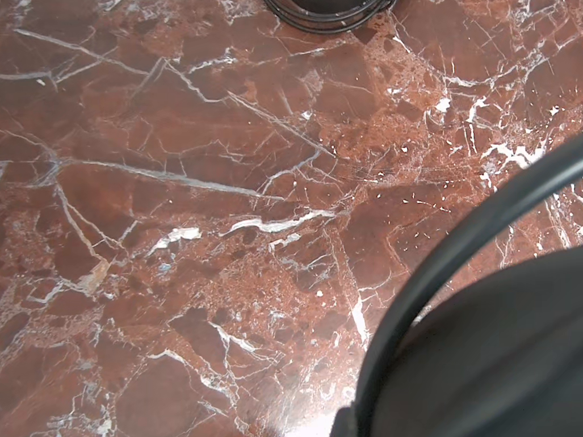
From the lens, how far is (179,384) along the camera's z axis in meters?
0.418

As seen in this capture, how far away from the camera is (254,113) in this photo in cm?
46.0

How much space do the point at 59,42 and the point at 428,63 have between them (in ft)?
1.393

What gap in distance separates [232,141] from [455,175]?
0.878ft

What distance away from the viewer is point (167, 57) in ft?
1.554

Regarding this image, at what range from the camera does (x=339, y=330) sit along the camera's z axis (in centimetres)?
41.9

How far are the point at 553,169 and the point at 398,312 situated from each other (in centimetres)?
4.1

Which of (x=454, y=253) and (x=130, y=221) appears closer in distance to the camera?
(x=454, y=253)

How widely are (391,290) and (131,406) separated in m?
0.281

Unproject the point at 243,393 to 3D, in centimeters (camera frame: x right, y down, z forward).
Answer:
(-4.4, 16.8, 41.4)

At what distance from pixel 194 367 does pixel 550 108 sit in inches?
20.57

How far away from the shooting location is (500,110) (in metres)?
0.453

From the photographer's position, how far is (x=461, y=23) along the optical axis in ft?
1.554

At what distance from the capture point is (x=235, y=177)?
0.449 meters

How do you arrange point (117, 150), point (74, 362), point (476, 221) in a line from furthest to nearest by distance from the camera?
point (117, 150)
point (74, 362)
point (476, 221)

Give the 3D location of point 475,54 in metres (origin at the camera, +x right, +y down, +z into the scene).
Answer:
(0.245, -0.205, 0.466)

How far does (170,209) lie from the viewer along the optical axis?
0.446 meters

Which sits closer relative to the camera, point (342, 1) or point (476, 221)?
point (476, 221)

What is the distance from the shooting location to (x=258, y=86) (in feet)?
1.529

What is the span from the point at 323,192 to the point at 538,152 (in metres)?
0.285

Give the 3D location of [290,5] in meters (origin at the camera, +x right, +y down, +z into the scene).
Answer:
(0.003, -0.248, 0.482)

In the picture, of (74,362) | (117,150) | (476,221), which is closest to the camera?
(476,221)

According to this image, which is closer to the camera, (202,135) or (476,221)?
(476,221)
